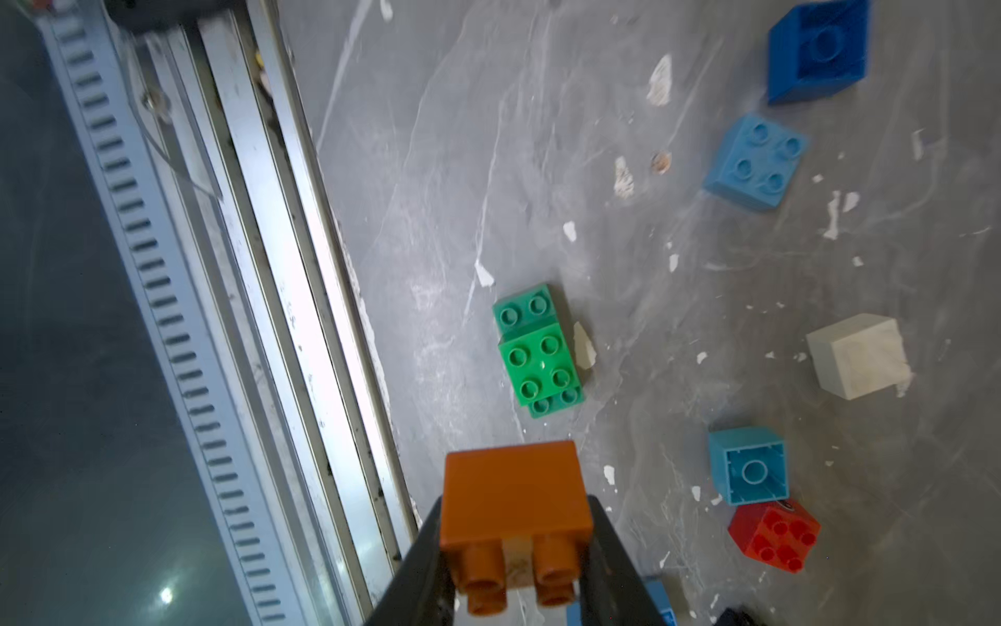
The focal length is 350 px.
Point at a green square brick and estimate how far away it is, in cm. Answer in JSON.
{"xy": [537, 353], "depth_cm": 18.1}
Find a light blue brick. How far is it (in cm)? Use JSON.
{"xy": [763, 148], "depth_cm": 17.2}
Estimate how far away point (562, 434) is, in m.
0.217
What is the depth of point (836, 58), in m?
0.163
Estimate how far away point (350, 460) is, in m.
0.226
